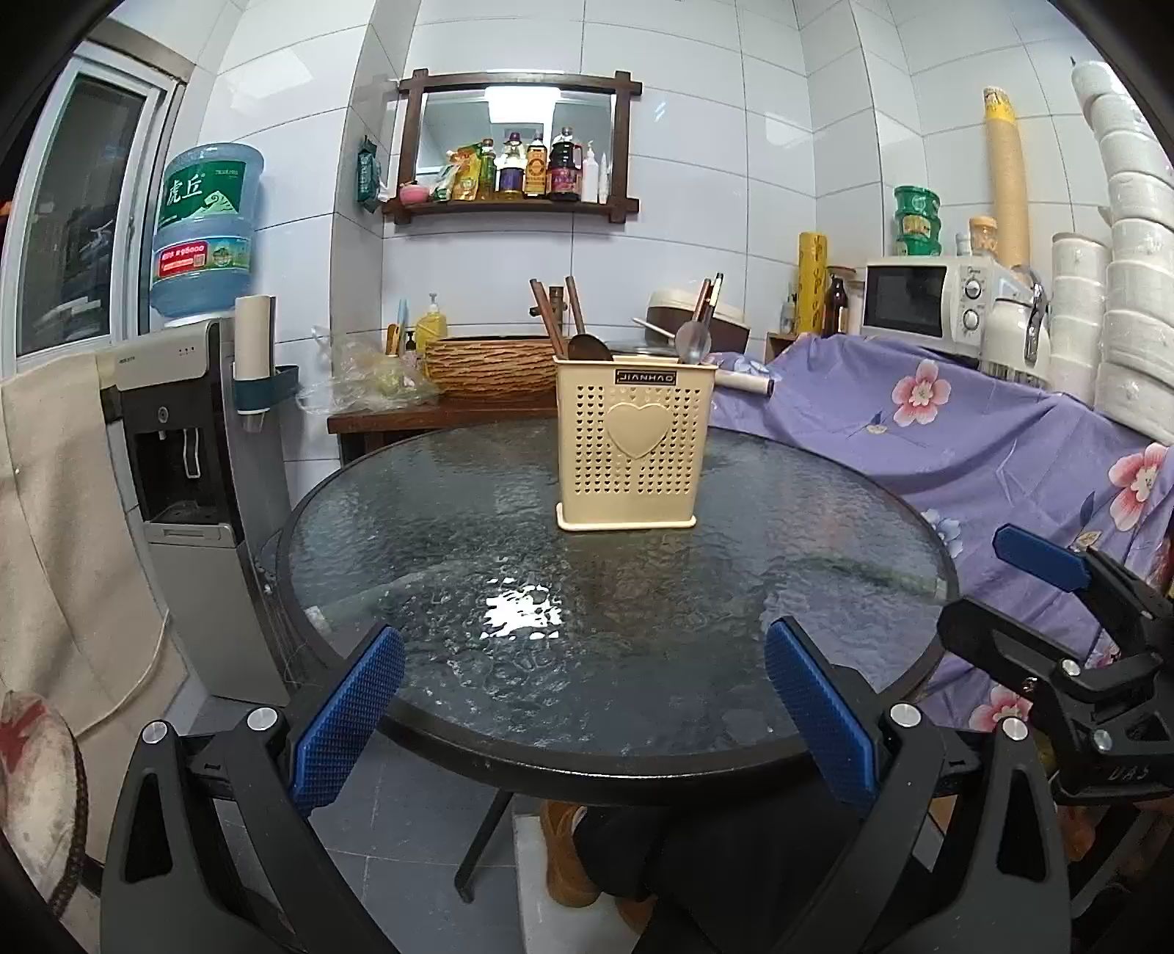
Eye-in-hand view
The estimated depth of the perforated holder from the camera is 15.4 inches.
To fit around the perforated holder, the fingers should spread 5.2 inches.
